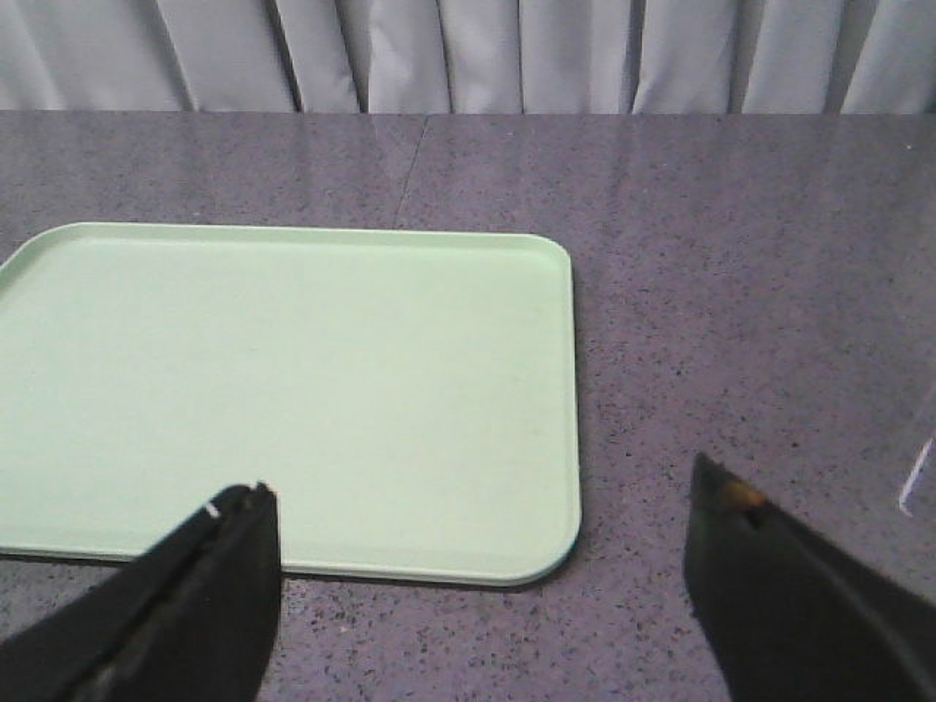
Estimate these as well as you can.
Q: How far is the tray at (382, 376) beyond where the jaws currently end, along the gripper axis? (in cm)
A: 27.1
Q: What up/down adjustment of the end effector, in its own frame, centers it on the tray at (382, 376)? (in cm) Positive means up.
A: -9.3
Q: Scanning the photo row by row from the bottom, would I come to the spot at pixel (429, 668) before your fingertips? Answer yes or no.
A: Yes
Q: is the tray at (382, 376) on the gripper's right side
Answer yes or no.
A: No
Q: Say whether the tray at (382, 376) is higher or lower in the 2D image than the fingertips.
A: Higher
